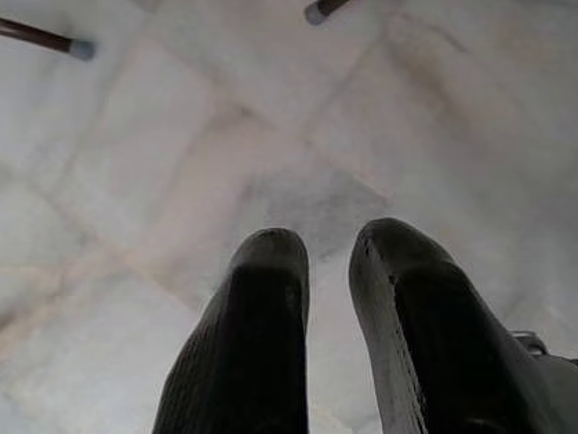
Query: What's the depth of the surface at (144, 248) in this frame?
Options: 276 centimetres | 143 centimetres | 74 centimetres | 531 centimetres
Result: 74 centimetres
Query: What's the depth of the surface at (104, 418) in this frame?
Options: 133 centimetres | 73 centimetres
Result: 73 centimetres
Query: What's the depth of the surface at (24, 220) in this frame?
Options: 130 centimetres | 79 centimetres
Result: 79 centimetres
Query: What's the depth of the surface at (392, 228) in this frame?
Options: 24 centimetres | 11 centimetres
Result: 11 centimetres
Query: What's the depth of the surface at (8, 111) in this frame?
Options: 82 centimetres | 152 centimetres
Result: 82 centimetres
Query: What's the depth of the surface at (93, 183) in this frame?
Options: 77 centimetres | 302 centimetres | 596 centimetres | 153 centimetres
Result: 77 centimetres
